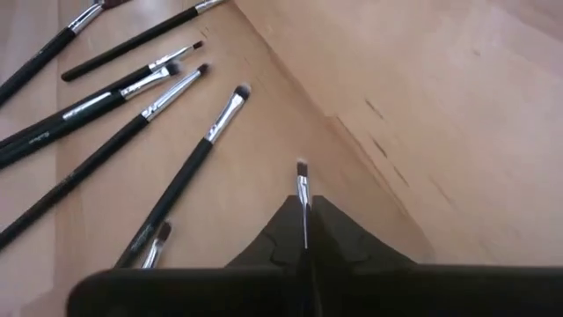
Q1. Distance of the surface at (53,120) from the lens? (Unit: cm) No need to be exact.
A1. 13 cm.

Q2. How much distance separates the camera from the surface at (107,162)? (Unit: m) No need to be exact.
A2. 0.12 m.

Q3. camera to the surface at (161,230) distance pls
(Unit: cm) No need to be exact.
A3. 10 cm.

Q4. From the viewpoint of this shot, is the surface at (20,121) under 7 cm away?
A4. No.

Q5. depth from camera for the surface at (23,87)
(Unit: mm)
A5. 153 mm.

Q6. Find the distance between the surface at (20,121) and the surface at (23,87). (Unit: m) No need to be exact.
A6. 0.03 m.

